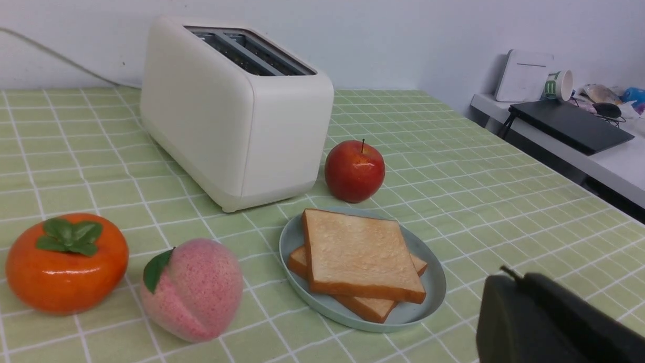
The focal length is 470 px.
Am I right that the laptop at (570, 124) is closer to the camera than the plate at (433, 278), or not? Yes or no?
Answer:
No
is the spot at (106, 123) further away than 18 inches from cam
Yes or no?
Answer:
Yes
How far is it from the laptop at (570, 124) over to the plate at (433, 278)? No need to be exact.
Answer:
Approximately 39 inches
